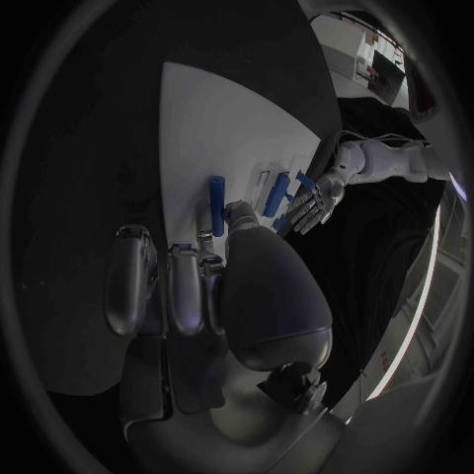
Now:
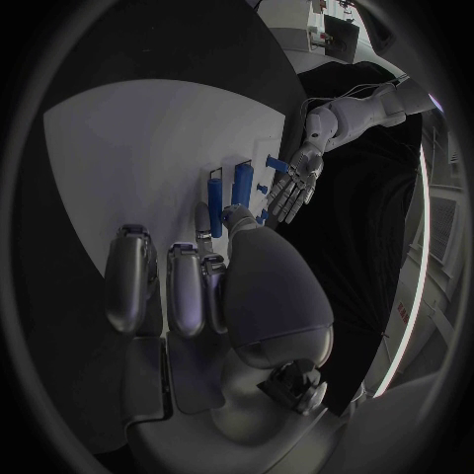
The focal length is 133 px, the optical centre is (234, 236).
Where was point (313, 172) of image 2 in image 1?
[333, 198]
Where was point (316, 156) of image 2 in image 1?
[339, 185]
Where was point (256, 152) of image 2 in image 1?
[291, 165]
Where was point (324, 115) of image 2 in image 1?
[354, 151]
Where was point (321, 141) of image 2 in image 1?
[346, 173]
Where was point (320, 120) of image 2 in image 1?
[350, 155]
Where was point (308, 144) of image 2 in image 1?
[335, 172]
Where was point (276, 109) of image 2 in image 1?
[314, 131]
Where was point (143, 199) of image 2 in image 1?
[210, 174]
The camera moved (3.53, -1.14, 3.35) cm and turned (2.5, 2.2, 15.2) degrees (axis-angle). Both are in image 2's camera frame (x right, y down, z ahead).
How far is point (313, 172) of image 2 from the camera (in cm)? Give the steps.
In image 1: (333, 198)
Lens distortion: too large to triangulate
Depth ≈ 27.0 cm
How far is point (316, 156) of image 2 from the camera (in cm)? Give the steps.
In image 1: (339, 185)
Lens distortion: too large to triangulate
Depth ≈ 28.6 cm
